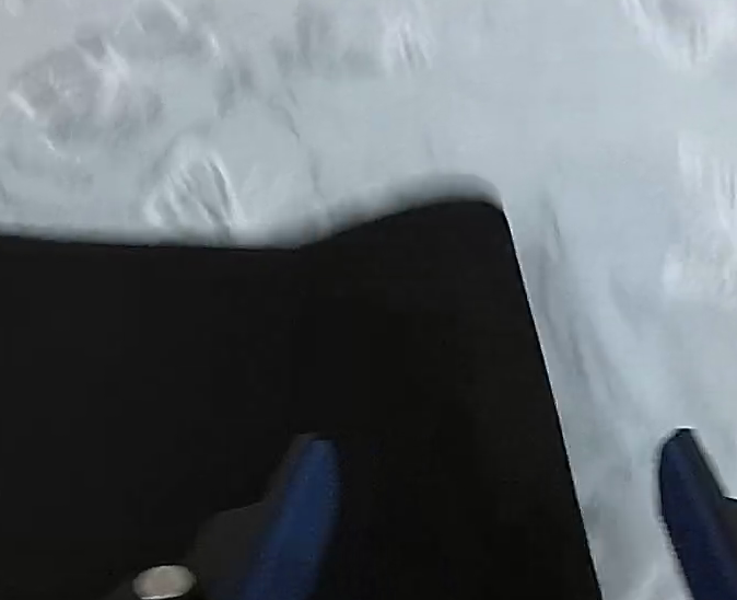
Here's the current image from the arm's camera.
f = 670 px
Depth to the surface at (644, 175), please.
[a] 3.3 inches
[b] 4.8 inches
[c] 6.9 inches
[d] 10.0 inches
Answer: d
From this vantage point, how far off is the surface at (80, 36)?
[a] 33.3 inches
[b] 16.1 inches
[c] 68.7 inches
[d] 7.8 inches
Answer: b
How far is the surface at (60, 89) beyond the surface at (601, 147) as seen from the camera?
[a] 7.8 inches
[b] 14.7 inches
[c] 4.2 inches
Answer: c
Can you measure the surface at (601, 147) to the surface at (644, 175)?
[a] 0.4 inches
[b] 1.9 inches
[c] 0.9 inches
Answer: c
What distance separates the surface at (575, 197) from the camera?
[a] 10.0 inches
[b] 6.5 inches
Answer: a
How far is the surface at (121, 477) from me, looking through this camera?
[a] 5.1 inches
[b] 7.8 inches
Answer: b
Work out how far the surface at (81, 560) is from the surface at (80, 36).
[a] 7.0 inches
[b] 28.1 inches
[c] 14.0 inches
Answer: c
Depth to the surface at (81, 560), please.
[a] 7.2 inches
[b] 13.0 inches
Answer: a
